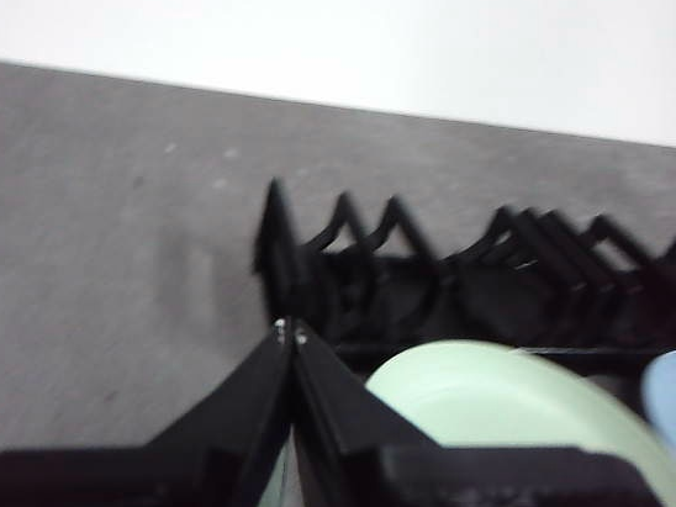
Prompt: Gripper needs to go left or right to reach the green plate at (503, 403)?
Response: Right.

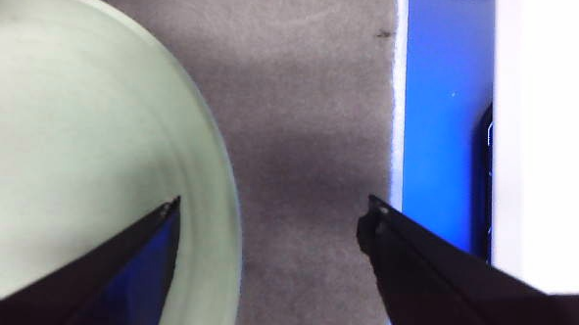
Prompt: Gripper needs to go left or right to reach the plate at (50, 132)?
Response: Left.

